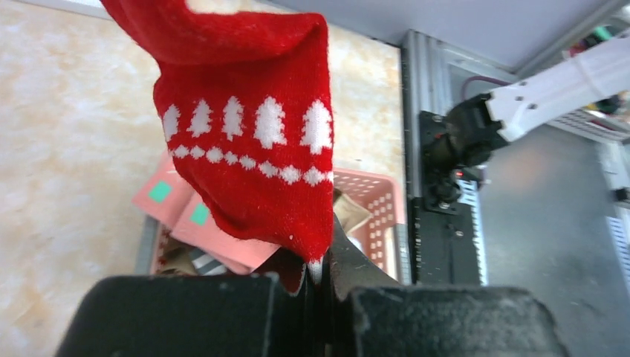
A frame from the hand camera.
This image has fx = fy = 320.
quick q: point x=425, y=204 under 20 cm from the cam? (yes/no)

no

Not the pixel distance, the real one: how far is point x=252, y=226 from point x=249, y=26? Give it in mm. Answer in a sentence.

Measured in 3D, the distance from point x=252, y=226 to point x=249, y=26 is 53 mm.

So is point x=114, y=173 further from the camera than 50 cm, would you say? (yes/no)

no

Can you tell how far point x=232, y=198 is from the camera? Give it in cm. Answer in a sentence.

The distance between the lens and point x=232, y=198 is 9.0 cm.

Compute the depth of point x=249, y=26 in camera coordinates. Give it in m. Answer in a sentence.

The distance between the lens and point x=249, y=26 is 0.078 m.

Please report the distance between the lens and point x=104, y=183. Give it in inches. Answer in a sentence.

The estimated depth of point x=104, y=183 from the camera is 15.5 in.

